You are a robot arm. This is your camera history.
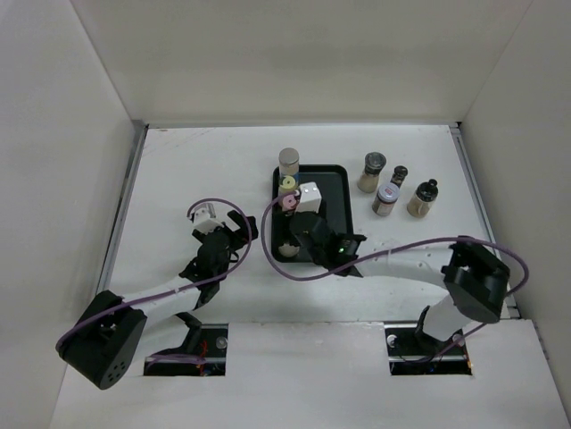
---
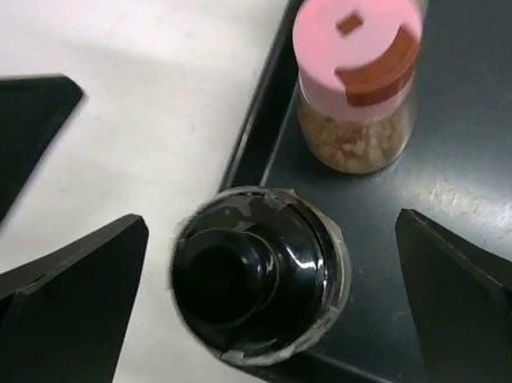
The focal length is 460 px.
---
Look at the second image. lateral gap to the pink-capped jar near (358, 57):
3.2 cm to the right.
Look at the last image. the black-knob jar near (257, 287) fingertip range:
2.8 cm.
